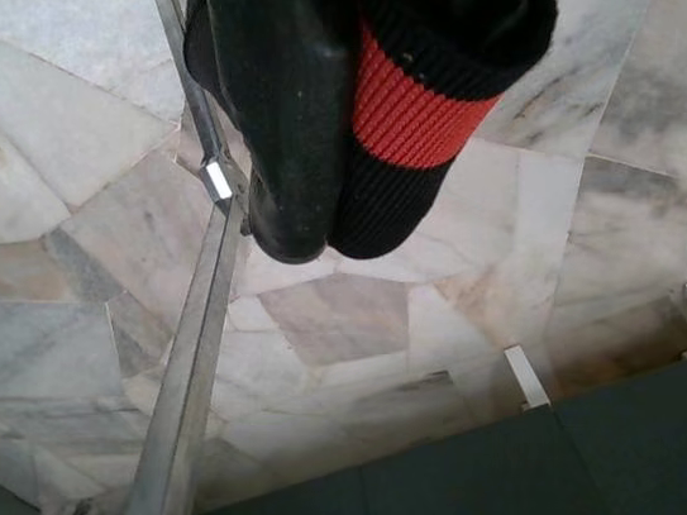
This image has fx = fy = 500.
**Need depth of the black-and-red ribbed cloth located at (x=406, y=113) from the camera. A rough figure will do.**
About 6 centimeters

**Tell me: the point at (x=70, y=418) or the point at (x=110, y=71), which is nearer the camera?**
The point at (x=110, y=71)

**Is the point at (x=391, y=47) nearer the camera than the point at (x=391, y=332) is?**
Yep

**camera distance: the point at (x=378, y=386) less than the point at (x=582, y=39)?**
Nope

**How much distance separates the camera from the point at (x=380, y=482)? A rough figure will do.**
About 89 centimeters

**Length of the straight line joining the point at (x=582, y=39) and the black-and-red ribbed cloth located at (x=406, y=113)? A rough figure will do.**
About 79 centimeters

